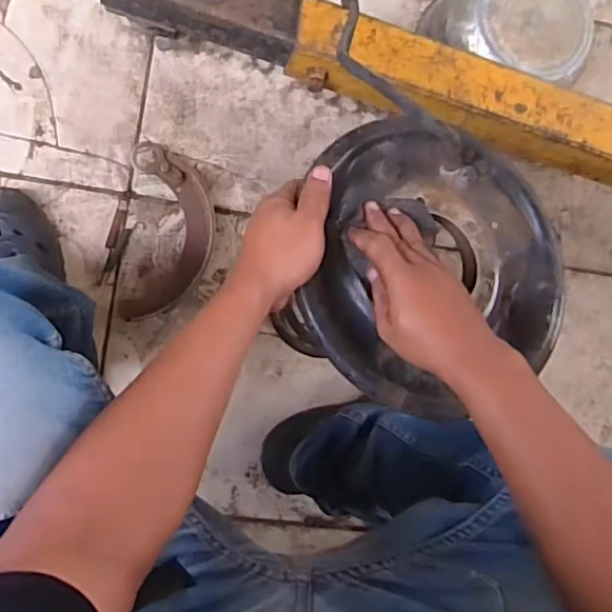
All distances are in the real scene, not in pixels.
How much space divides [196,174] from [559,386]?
0.600 m

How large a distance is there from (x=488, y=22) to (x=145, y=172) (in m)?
0.488

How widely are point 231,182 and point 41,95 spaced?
0.278m

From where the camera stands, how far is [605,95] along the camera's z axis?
38.67 inches

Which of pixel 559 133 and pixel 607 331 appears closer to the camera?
pixel 559 133

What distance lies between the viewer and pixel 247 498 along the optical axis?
786mm

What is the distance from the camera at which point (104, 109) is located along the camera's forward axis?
0.783 metres

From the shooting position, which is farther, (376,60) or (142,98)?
(142,98)

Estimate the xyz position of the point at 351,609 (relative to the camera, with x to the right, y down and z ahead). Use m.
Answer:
(0.031, 0.221, 0.451)

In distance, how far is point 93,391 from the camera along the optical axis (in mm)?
392

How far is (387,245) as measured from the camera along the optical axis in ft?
1.595

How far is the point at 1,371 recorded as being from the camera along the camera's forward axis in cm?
31.5

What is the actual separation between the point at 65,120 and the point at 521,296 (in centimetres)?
60.5

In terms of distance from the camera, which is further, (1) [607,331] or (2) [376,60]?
(1) [607,331]

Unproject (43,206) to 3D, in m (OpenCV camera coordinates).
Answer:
(-0.345, -0.130, 0.754)

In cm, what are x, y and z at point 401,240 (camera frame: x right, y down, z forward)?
(7.9, -5.6, 51.0)

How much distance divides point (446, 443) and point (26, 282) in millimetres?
424

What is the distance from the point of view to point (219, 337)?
0.413 m

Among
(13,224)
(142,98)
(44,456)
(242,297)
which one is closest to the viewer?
(44,456)

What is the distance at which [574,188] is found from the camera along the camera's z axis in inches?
37.69

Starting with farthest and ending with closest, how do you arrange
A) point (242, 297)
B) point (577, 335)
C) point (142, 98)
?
1. point (577, 335)
2. point (142, 98)
3. point (242, 297)

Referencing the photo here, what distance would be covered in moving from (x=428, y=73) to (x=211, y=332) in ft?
1.563

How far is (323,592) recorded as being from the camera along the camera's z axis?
45.6 centimetres
